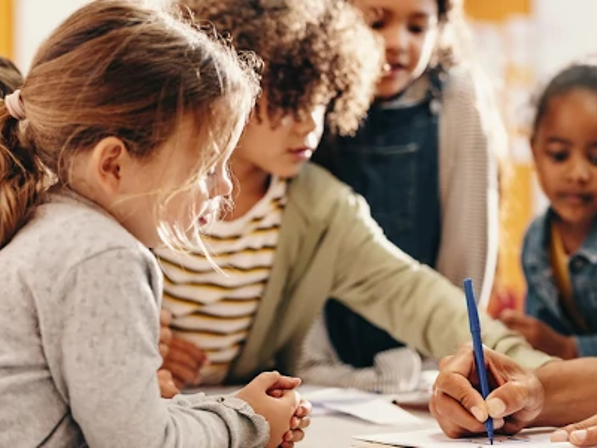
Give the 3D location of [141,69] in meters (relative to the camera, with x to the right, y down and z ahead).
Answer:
(-0.12, -0.12, 1.17)

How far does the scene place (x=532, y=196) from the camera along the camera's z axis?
6.36 meters

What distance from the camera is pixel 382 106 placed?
87.3 inches

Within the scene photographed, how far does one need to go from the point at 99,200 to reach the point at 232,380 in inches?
27.1

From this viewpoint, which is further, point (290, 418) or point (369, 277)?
point (369, 277)

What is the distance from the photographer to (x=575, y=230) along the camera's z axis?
243 centimetres

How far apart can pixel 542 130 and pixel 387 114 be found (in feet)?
1.02

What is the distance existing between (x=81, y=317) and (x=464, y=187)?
48.3 inches

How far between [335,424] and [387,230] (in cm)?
82

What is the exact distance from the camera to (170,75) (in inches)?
46.6

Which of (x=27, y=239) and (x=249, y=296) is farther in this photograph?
(x=249, y=296)

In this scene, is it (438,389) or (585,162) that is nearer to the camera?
(438,389)

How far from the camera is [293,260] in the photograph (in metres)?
1.85

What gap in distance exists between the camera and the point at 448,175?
7.40 feet

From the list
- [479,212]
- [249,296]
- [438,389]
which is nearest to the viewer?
[438,389]

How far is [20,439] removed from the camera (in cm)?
111

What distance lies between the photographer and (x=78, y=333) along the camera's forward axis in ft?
3.55

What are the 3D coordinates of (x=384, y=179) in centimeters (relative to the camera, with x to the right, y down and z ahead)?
(13, -7, 222)

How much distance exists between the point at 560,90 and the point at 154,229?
4.21 feet

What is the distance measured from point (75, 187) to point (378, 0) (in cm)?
95

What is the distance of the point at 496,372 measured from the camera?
4.62ft

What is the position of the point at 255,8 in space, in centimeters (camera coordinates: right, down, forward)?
(-5, -26, 182)

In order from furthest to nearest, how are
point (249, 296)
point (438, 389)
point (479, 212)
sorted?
point (479, 212)
point (249, 296)
point (438, 389)
